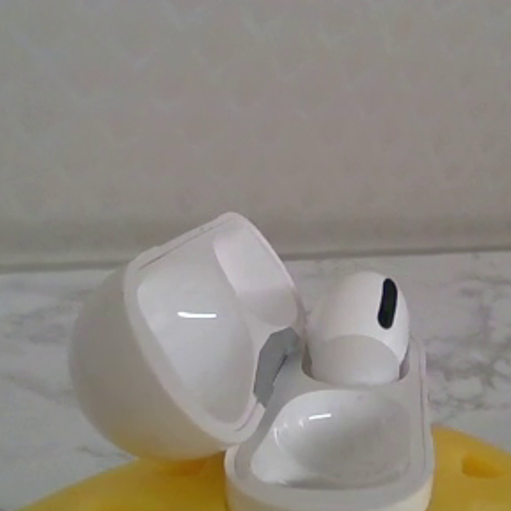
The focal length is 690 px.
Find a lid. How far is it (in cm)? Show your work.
Location: (174, 330)
Edges: (144, 253), (235, 445)
Span in pixels = √((235 - 144)² + (445 - 253)²) = 212 px
Physical span ≈ 2.2 cm
Distance from the camera = focal length × physical span / span in pixels = 690 × 2.2 / 212 = 7.2 cm
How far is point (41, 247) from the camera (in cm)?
58.6
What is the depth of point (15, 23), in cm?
46.8
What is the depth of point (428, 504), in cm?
7.0
